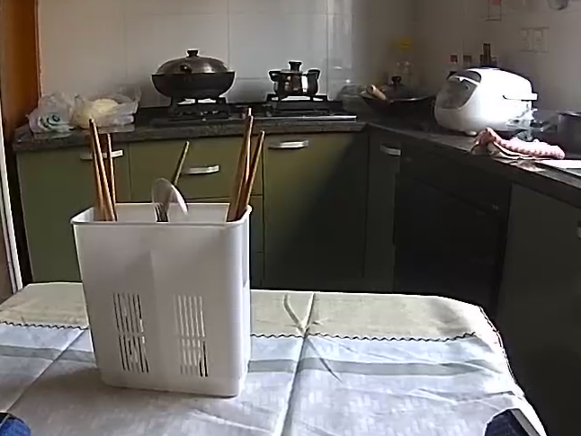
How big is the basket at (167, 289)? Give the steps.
Actual span ≈ 14.0 cm
Edges: (85, 300), (249, 298)
Apparent span = √((249 - 85)² + (300 - 298)²) = 164 px
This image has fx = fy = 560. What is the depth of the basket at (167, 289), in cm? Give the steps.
Distance from the camera = focal length · actual span / apparent span = 560 · 14.0 / 164 = 47.8 cm
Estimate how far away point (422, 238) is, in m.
1.611
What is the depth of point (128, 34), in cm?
218.7
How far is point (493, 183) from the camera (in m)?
1.207
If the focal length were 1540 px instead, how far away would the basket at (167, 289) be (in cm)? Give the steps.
Distance from the camera = focal length · actual span / apparent span = 1540 · 14.0 / 164 = 131.5 cm
